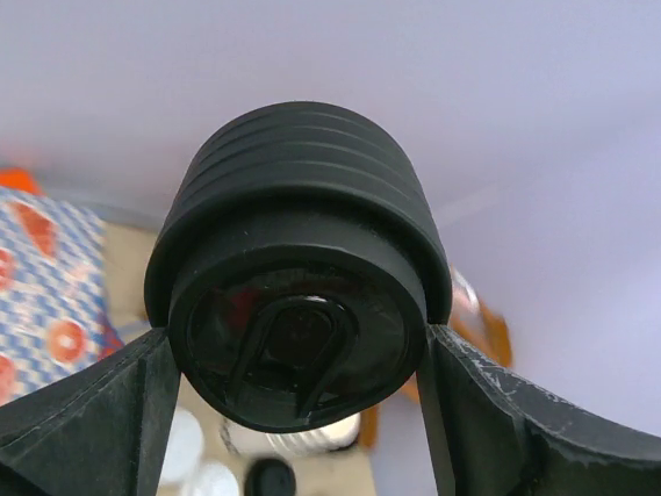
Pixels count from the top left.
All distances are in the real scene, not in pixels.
Query: How far is pixel (342, 250) located from pixel (493, 461)? A rough figure will do.
Result: 53 mm
Query: Say the depth of pixel (493, 461). A rough figure will do.
Result: 87 mm
Query: Can you tell me whether pixel (342, 250) or pixel (505, 297) is closer to the camera?
Result: pixel (342, 250)
Query: what is distance between pixel (505, 297) and pixel (60, 260)
A rough figure will do.
Result: 686 mm
Query: How far is pixel (437, 395) from me, looking through this camera? A rough figure will do.
Result: 129 mm
